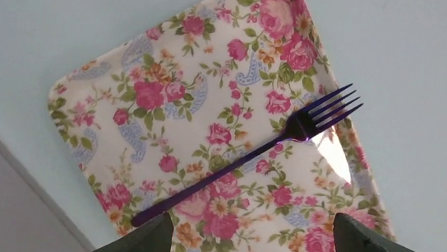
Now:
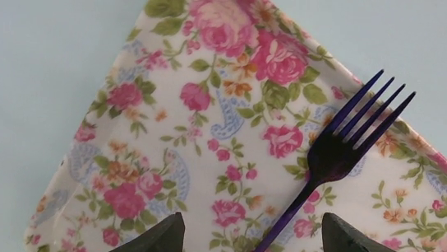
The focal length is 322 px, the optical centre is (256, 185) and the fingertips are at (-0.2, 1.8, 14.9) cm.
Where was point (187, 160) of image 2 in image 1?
[210, 87]
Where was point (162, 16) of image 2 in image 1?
out of view
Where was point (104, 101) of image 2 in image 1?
[180, 20]
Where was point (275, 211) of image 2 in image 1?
[250, 146]
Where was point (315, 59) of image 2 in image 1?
[319, 62]
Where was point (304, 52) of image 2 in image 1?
[315, 55]
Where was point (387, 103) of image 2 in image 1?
[345, 105]
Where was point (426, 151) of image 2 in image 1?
[354, 144]
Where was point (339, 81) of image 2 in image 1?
[326, 82]
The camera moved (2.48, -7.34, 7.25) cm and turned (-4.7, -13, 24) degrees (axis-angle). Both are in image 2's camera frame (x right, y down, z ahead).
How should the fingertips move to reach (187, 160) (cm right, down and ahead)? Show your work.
Same point in image 1: (210, 87)
Lens distortion: small
With the camera's turn undone = (210, 87) rotated by (4.7, 13, -24) degrees = (239, 73)
Shift in y = 73 − 160 = -87 px
Pixels from centre = 73 − 185 = -112 px
Depth = (focal length × move down − pixels from centre × move ahead) / shift = (322 × (-7.34) − (-112) × 7.25) / (-87) = (-2363.48 − (-812)) / (-87) = -1551.48 / (-87) = 17.8 cm
Right of the camera = (x − centre x) × depth / focal length = (187 − 256) × 17.8 / 322 = -3.8 cm
Down from the camera = (y − centre y) × depth / focal length = (160 − 185) × 17.8 / 322 = -1.4 cm
Offset = (right, down, depth) − fingertips = (-3.8, -1.4, 17.8) − (-0.2, 1.8, 14.9) = (-3.6, -3.2, 2.9) cm
Would closing now pinch that exact spot? no
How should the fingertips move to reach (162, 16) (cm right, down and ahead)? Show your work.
Same point in image 1: out of view, so can't triangulate
Estimated depth ≈ 14.5 cm
Right of the camera = (x − centre x) × depth / focal length = (162 − 256) × 14.5 / 322 = -4.2 cm
Down from the camera = (y − centre y) × depth / focal length = (16 − 185) × 14.5 / 322 = -7.6 cm
Offset = (right, down, depth) − fingertips = (-4.2, -7.6, 14.5) − (-0.2, 1.8, 14.9) = (-4.0, -9.4, -0.4) cm
Would closing now pinch that exact spot? no
